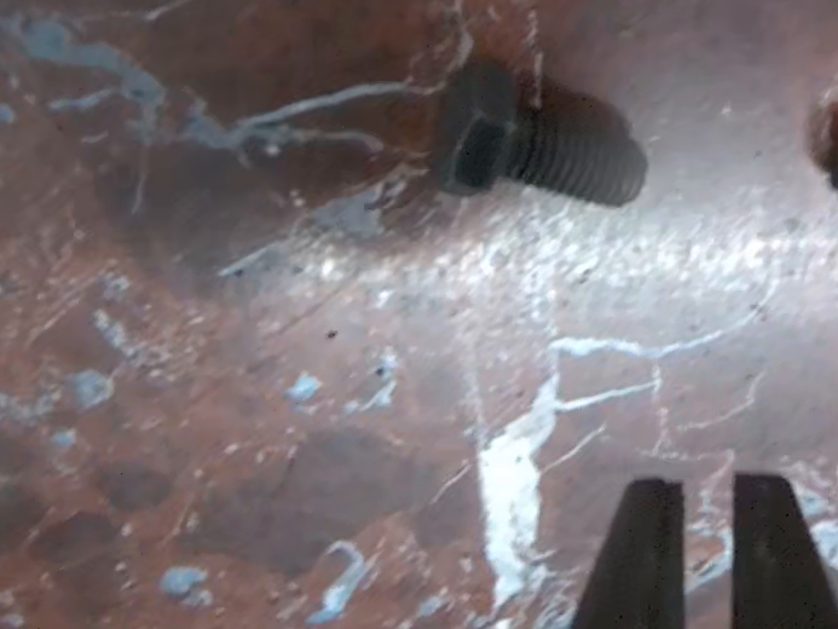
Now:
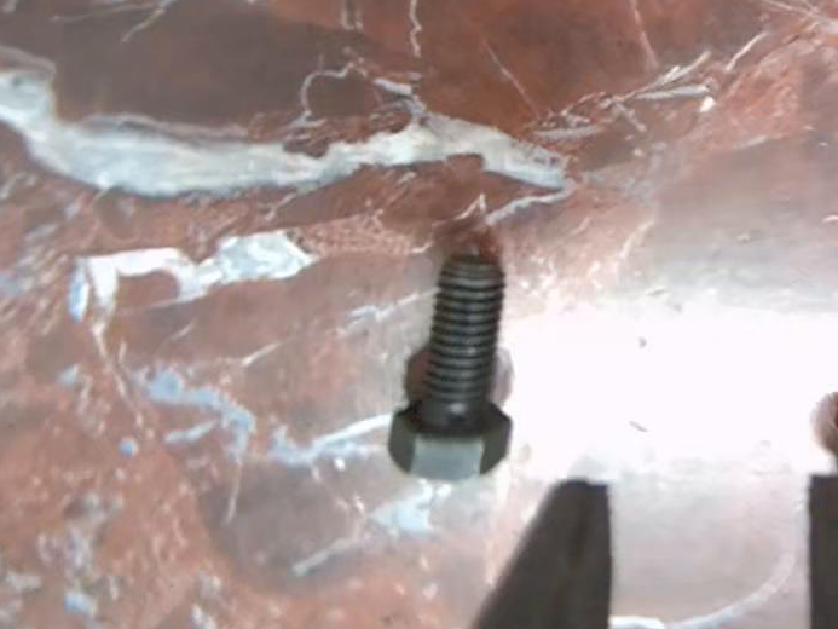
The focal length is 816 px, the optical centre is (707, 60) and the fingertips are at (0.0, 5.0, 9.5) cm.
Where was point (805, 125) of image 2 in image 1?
out of view
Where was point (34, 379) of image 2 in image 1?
out of view
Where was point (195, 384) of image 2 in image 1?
[85, 40]
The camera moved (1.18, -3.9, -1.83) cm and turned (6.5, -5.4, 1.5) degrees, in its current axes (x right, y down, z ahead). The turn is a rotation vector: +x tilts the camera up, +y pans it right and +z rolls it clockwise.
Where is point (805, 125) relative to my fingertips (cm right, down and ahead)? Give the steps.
Match in image 1: out of view, so can't triangulate
Depth ≈ 15.5 cm
Right of the camera = (x - centre x) * depth / focal length = (805 - 707) * 15.5 / 816 = 1.9 cm
Down from the camera = (y - centre y) * depth / focal length = (125 - 60) * 15.5 / 816 = 1.2 cm
From the fingertips = (right, down, depth) - fingertips = (1.9, 1.2, 15.5) - (0.0, 5.0, 9.5) = (1.9, -3.8, 6.0) cm
Between the fingers? no
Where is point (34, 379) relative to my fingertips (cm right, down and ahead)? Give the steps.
Match in image 1: out of view, so can't triangulate
Depth ≈ 13.4 cm
Right of the camera ≈ -11.1 cm
Down from the camera ≈ 4.9 cm
From the fingertips = (right, down, depth) - fingertips = (-11.1, 4.9, 13.4) - (0.0, 5.0, 9.5) = (-11.1, -0.1, 3.9) cm
Between the fingers? no
